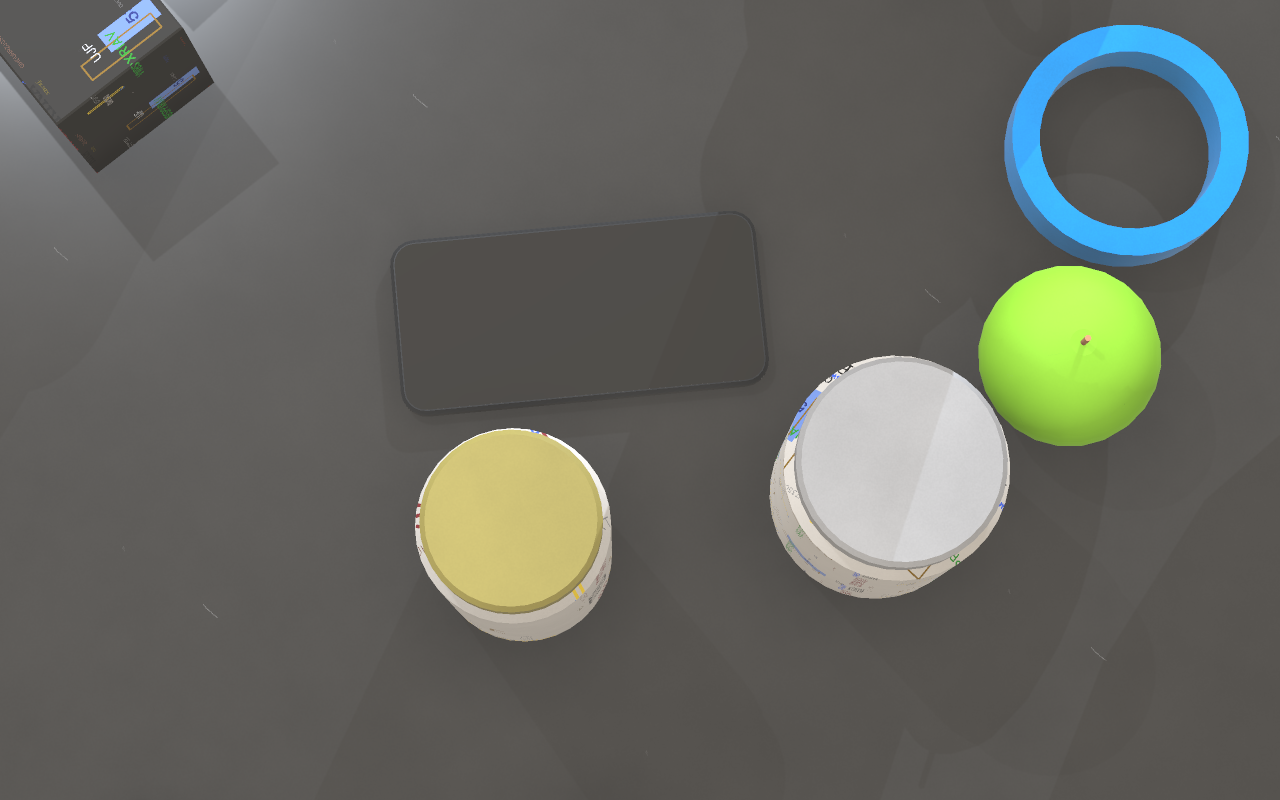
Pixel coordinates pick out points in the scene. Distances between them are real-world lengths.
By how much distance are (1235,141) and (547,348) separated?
30.0 cm

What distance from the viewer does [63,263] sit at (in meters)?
1.134

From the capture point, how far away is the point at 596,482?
0.993 m

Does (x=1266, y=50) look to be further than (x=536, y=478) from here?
Yes

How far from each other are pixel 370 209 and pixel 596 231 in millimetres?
97

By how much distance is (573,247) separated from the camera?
1.128 m

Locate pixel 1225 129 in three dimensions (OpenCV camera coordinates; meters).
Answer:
(0.245, -0.113, 1.121)

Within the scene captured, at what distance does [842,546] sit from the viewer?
99.8 centimetres

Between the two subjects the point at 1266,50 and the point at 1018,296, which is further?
the point at 1266,50

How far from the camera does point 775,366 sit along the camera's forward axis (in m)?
1.130

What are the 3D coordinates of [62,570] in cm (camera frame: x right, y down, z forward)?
(-24.0, 7.1, 111.5)

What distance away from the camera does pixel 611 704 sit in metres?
1.109

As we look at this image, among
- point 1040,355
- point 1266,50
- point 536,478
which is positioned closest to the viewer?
point 536,478

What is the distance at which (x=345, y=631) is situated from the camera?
111.3 cm

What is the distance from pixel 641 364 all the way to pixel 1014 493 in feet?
0.542

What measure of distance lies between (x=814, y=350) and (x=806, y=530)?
135mm

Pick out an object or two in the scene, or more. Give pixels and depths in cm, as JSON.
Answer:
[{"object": "jar", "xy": [889, 477], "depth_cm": 100.0}]

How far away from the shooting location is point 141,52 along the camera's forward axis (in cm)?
106.1
